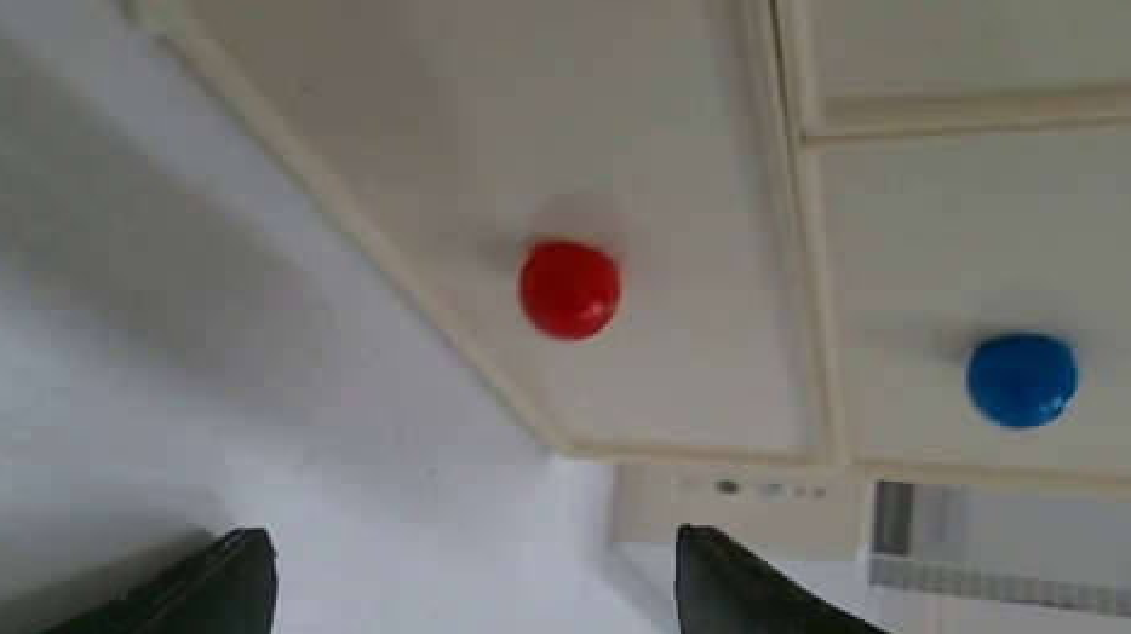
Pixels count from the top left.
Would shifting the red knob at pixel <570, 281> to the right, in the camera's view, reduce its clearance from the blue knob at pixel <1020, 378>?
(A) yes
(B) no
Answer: (A)
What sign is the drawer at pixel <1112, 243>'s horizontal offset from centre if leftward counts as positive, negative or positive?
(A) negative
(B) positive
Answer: (A)
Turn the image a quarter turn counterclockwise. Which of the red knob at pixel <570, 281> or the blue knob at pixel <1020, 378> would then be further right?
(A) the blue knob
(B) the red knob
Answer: (A)
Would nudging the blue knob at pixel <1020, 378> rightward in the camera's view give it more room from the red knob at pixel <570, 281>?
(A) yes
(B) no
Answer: (A)
